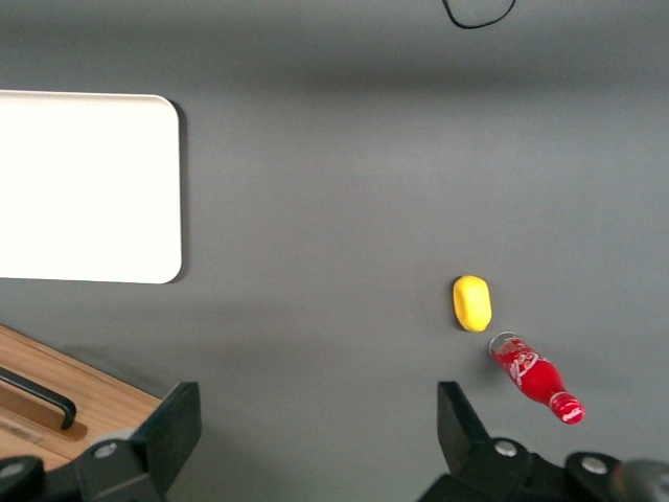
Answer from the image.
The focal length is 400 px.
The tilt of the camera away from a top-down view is 8 deg.
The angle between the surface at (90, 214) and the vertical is 90 deg.
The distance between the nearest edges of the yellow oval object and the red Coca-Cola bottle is 3.8 centimetres.
